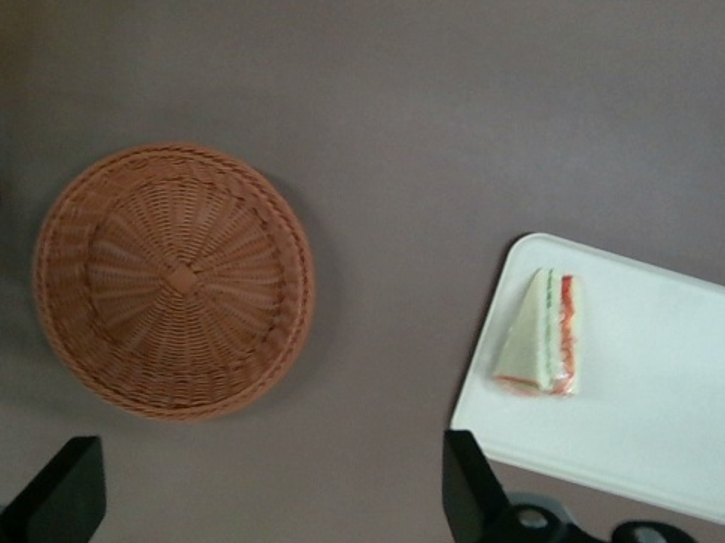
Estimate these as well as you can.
<question>In the image, is the basket located at (x=174, y=289) up or down from the tray located at (x=697, y=373)?</question>
<answer>up</answer>
<question>The gripper's maximum opening is 40 cm. Is the basket located at (x=174, y=289) too wide to go between the fingers?</question>
<answer>no</answer>
<question>quick one: does the tray located at (x=697, y=373) move right or left to get to the basket located at (x=174, y=289)?</question>
<answer>left</answer>
